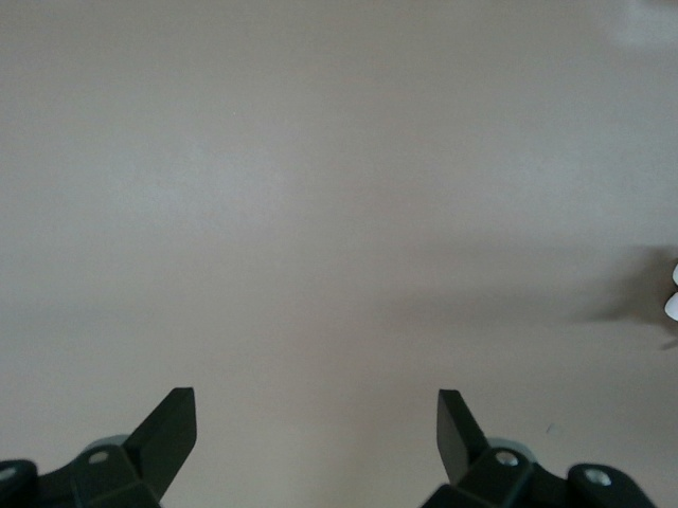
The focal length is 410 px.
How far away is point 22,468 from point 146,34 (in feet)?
2.078

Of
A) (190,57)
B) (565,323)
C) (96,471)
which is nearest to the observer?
(96,471)

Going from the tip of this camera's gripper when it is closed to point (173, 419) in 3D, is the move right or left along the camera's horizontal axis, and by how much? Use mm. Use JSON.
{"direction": "left", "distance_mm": 44}

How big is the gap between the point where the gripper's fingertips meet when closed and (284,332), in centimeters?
46.8

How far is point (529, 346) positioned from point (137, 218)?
620 millimetres

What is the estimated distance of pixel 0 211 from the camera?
1.983ft

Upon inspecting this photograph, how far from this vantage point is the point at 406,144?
0.590 meters

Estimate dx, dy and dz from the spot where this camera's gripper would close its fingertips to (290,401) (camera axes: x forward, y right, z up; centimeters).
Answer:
(47.2, -7.0, -16.0)

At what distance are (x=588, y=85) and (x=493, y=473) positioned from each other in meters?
0.648

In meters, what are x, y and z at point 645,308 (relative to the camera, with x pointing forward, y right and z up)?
(0.616, 0.459, -0.076)

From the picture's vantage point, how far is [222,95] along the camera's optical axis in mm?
584

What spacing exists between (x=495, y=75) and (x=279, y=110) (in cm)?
31.1

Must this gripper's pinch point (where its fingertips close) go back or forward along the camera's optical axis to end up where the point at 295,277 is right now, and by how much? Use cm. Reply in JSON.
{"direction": "forward", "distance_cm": 44.9}

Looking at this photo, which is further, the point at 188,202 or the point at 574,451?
the point at 574,451

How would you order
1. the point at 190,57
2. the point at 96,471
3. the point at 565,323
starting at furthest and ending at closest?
the point at 565,323 > the point at 190,57 > the point at 96,471

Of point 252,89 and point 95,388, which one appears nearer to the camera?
point 252,89

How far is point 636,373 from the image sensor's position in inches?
24.70

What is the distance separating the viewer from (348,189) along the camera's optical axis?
598mm

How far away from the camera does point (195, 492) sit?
65.6 cm

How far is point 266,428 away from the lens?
2.105 feet

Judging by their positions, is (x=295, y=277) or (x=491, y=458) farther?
(x=295, y=277)

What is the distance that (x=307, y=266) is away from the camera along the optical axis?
0.611m

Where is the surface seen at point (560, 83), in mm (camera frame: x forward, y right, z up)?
(580, 312, 250)

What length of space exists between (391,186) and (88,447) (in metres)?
0.625

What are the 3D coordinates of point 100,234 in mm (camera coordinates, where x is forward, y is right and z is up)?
(608, -361, 36)

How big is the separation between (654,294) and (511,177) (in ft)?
0.932

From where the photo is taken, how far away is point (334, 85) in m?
0.581
